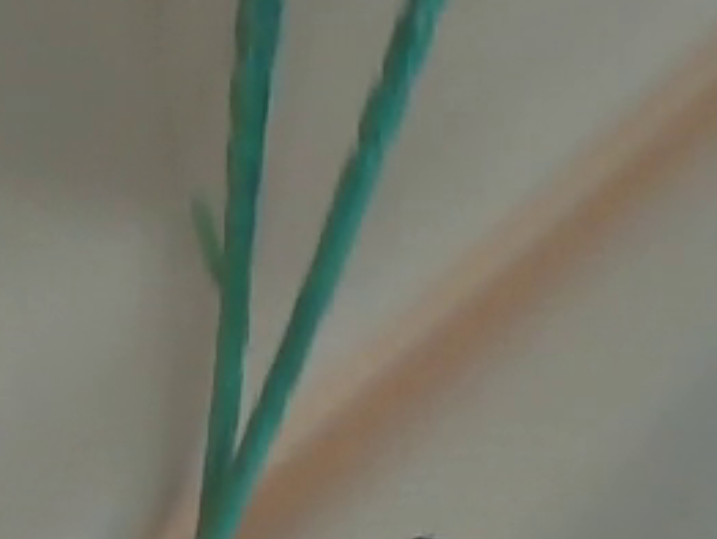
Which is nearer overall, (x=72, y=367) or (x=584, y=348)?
(x=72, y=367)

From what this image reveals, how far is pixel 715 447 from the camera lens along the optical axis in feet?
0.832

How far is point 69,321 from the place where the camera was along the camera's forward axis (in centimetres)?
17.0

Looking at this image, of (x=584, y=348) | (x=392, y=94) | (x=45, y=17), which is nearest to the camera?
(x=45, y=17)

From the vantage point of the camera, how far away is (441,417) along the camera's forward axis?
0.695ft

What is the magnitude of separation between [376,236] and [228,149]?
0.111 ft

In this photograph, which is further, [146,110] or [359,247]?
[359,247]

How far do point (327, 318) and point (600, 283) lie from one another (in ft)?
0.201

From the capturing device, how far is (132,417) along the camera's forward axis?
0.588 feet

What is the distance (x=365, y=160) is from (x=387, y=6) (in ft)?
0.082

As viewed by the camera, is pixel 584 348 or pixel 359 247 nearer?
pixel 359 247

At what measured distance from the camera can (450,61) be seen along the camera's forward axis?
0.648 feet

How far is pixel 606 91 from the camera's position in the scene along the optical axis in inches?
8.52

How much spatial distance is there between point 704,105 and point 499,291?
0.056 m

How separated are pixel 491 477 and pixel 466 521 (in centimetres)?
1.0

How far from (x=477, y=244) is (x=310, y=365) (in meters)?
0.039

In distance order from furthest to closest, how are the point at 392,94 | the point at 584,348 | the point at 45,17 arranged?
the point at 584,348 → the point at 392,94 → the point at 45,17

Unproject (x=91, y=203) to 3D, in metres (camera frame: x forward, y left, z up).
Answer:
(0.169, 0.042, 0.011)

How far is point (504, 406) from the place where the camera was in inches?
8.64

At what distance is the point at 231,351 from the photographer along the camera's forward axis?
0.595 ft

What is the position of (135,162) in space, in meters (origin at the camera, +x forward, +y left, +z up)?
(0.171, 0.035, 0.017)

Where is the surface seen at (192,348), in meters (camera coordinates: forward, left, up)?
(0.183, 0.028, -0.013)

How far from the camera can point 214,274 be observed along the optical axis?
0.595 ft
